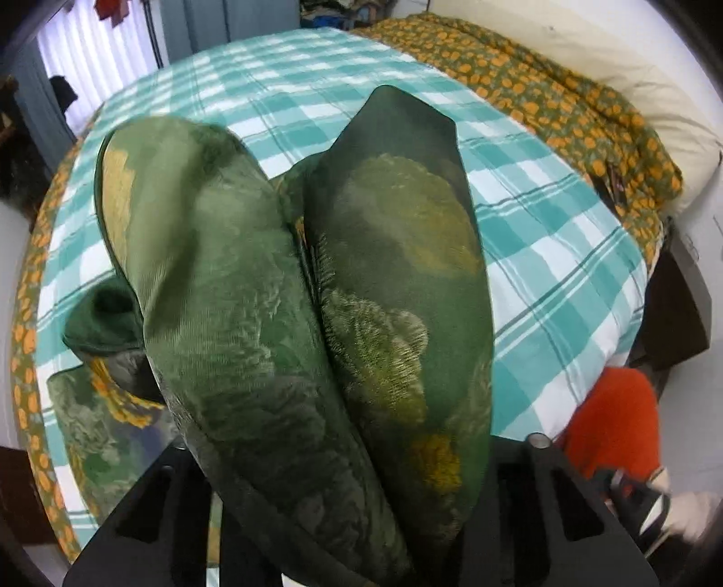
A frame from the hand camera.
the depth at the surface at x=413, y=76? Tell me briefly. Estimated at 66.3 cm.
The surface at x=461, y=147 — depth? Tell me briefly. The depth is 49.0 cm.
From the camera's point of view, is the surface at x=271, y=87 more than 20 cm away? Yes
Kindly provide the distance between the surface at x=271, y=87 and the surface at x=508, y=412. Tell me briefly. Approximately 86.4 cm.
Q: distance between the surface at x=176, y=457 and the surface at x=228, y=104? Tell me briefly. They're about 76.1 cm apart.
